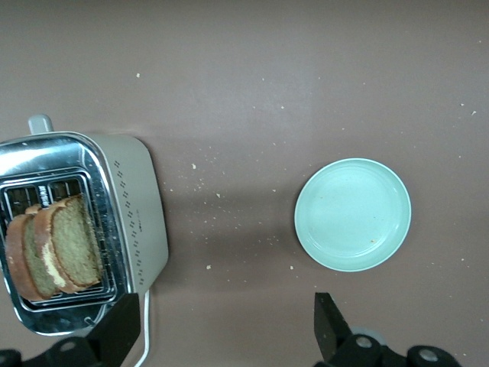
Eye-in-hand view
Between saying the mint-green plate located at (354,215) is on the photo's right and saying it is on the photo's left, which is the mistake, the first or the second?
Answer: the second
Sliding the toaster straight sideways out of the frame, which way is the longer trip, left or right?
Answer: right
